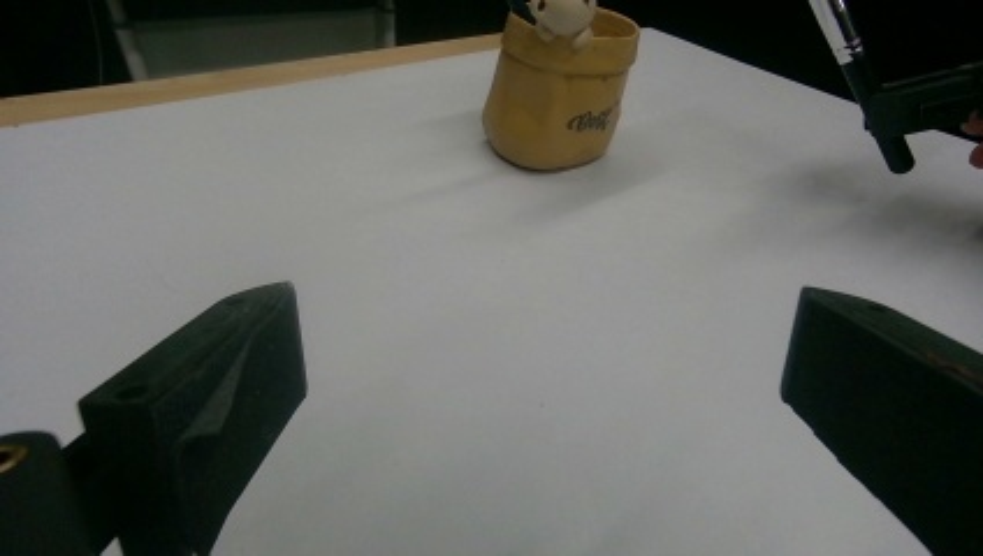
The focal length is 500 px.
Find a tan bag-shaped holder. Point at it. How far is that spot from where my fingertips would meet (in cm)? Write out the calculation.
Where the fingertips would meet: pixel (537, 307), depth: about 11.2 cm
Tan bag-shaped holder: pixel (550, 114), depth: about 27.6 cm
Forward = object depth - fingertip depth = 27.6 - 11.2 = 16.4 cm
Right of the fingertips: about 2.3 cm
Down from the fingertips: about -9.7 cm
Distance = sqrt(forward^2 + right^2 + down^2) = sqrt(16.4^2 + 2.3^2 + (-9.7)^2) = 19.2 cm
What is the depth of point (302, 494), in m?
0.146
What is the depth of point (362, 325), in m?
0.199
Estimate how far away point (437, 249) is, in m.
0.240
